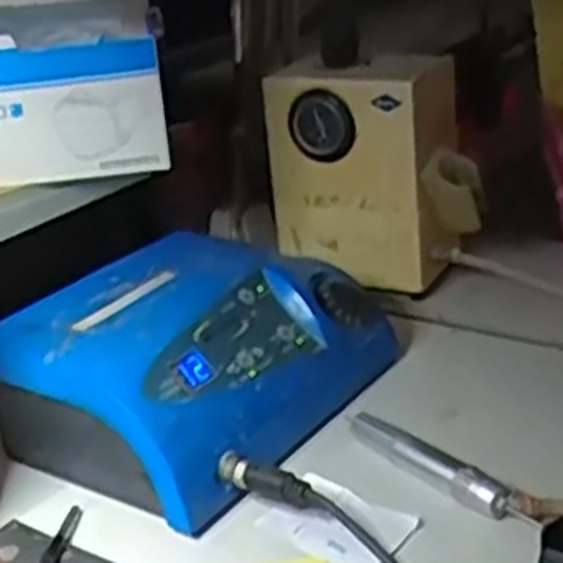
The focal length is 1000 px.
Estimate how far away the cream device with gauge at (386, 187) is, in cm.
74.3
